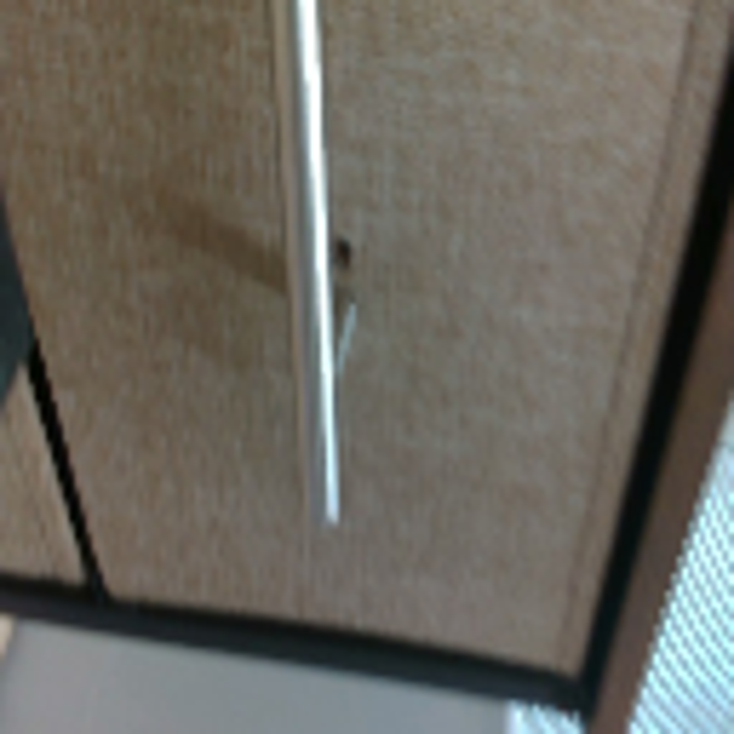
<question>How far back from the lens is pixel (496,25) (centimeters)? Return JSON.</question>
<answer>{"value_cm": 18.7}</answer>
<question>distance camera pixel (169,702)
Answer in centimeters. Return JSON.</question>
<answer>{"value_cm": 67.3}</answer>
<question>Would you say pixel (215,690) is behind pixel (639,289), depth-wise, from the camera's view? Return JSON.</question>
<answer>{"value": true}</answer>
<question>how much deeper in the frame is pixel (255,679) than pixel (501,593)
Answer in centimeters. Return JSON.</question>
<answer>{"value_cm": 38.4}</answer>
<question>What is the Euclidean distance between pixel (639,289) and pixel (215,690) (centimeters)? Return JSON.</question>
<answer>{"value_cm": 56.5}</answer>
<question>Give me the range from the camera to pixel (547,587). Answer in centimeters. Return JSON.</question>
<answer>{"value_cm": 29.0}</answer>
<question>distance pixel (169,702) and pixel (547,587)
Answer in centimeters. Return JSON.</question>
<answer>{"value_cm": 49.4}</answer>
